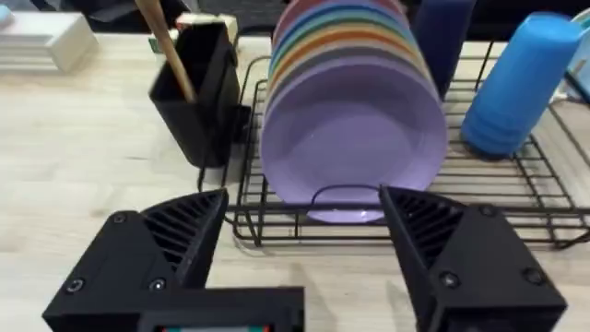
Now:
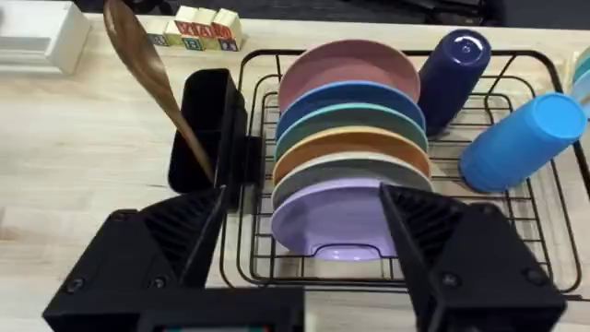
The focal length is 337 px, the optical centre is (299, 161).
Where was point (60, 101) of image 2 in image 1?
[49, 92]
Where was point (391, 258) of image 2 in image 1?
hidden
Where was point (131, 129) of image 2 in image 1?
[118, 112]
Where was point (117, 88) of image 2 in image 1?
[110, 82]
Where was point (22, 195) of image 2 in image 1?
out of view
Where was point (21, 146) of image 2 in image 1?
out of view
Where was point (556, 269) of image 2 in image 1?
out of view
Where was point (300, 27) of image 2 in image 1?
hidden
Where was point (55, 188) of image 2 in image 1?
[23, 162]
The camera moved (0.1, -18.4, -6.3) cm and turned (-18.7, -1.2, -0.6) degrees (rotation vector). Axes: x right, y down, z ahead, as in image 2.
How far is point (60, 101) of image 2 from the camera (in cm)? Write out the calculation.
Same point in image 1: (49, 92)
Lens distortion: small
With the camera's turn undone = (49, 92) rotated by (18.7, 1.2, 0.6) degrees = (29, -36)
Shift in y = -36 - 101 = -137 px
Pixels from centre = -36 - 161 = -197 px
Depth = (focal length * move down - pixels from centre * move ahead) / shift = (337 * (-18.4) - (-197) * (-6.3)) / (-137) = (-6200.8 - 1241.1) / (-137) = -7441.9 / (-137) = 54.3 cm
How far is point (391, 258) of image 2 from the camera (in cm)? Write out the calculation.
Same point in image 1: hidden, so can't triangulate
Estimated depth: about 43.0 cm
